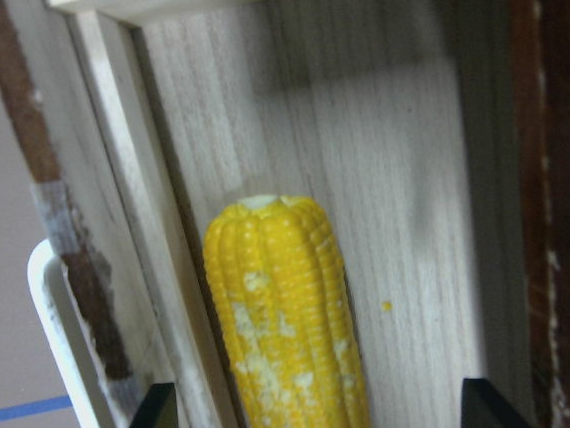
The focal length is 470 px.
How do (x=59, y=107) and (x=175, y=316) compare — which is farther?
(x=175, y=316)

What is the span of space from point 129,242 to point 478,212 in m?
0.146

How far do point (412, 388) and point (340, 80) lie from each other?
5.79 inches

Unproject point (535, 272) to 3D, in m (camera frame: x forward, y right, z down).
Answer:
(0.125, 0.067, 0.016)

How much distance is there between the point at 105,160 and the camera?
5.88 inches

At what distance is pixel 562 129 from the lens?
0.366 feet

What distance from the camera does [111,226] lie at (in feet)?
0.467

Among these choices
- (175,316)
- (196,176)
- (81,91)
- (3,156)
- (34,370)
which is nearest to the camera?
(81,91)

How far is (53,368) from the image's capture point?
0.337 m

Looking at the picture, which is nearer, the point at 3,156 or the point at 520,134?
the point at 520,134

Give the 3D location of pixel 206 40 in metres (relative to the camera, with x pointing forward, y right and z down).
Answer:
(0.188, -0.031, -0.069)

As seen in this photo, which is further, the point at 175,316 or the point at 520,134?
the point at 175,316

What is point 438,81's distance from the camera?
0.635ft

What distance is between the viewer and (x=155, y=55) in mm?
188

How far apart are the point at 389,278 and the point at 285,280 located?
0.063 m

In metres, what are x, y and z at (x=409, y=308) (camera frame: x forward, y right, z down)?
(0.215, 0.057, 0.044)

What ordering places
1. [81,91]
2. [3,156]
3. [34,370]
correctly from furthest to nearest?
[34,370] > [3,156] > [81,91]

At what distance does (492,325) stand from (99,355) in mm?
173

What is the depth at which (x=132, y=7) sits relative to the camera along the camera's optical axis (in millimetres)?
154

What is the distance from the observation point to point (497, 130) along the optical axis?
0.650 feet

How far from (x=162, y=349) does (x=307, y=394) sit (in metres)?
0.058

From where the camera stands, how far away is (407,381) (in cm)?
22.2

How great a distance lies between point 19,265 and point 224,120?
0.216 m
